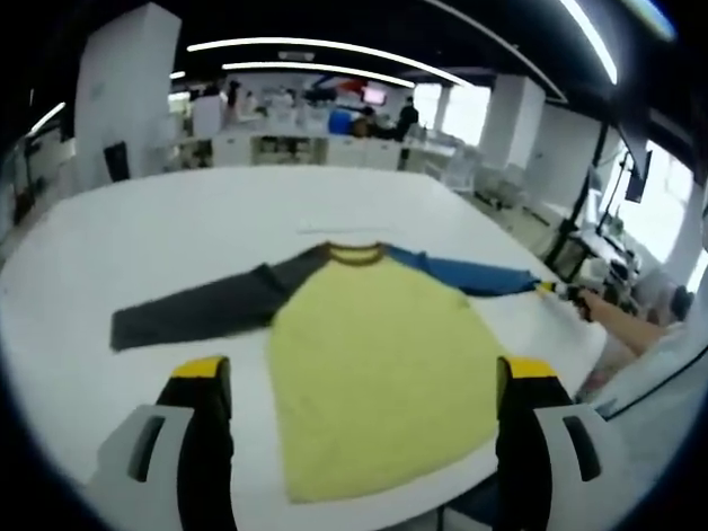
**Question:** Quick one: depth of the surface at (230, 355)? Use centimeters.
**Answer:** 27.5 centimeters

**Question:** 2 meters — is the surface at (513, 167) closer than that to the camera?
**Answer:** no

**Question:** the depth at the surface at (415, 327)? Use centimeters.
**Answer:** 36.6 centimeters

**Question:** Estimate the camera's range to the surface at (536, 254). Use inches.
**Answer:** 99.6 inches

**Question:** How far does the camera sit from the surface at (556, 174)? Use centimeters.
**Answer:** 315.0 centimeters

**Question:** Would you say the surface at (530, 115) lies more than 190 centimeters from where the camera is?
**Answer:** yes

